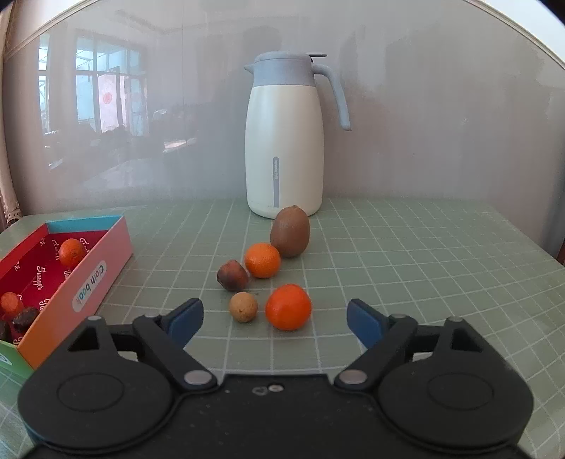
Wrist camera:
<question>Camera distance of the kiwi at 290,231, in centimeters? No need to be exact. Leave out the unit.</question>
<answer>29</answer>
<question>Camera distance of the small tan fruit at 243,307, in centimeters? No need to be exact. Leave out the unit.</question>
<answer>22</answer>
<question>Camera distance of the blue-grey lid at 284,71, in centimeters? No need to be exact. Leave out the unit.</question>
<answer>32</answer>
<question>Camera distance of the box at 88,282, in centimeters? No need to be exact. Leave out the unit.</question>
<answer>21</answer>
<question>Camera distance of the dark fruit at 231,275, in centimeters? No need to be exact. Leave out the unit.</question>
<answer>25</answer>
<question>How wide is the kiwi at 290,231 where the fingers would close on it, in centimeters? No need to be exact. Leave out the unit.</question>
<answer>5</answer>
